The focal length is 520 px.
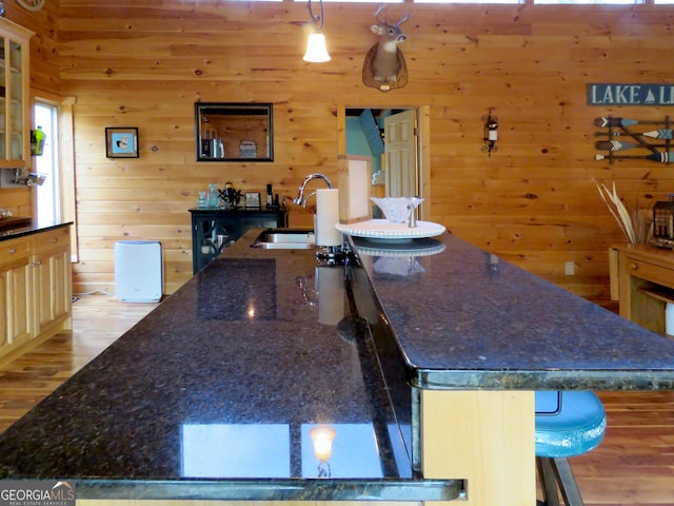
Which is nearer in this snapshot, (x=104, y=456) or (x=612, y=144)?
(x=104, y=456)

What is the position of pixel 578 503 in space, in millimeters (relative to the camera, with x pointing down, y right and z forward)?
(621, 600, 1298)

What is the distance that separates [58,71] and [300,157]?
244cm

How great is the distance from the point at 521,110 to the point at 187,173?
11.0 ft

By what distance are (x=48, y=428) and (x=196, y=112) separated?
4.73 m

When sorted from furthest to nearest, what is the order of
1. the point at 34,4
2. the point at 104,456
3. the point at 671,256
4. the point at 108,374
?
1. the point at 34,4
2. the point at 671,256
3. the point at 108,374
4. the point at 104,456

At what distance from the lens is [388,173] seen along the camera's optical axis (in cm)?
627

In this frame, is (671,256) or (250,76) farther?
(250,76)

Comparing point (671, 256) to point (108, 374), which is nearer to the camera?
point (108, 374)

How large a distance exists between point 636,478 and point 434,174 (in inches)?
140

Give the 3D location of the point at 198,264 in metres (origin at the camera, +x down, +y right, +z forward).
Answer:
(0.10, -1.30, 4.92)

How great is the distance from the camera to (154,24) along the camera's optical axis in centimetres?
501

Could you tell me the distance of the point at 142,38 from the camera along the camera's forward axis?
5016 mm

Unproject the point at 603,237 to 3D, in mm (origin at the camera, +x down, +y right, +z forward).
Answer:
(-154, 2687, 5262)

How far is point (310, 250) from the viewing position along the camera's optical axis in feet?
7.84

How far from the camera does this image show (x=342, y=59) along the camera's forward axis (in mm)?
5031

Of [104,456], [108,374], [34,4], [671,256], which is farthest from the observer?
[34,4]

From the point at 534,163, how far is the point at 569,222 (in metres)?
0.69

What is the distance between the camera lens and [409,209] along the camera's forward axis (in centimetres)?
188

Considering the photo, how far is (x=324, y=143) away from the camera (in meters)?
5.14

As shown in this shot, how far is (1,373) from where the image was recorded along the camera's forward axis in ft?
10.5

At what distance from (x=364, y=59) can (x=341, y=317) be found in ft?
13.8

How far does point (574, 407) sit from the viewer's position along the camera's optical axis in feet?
3.78
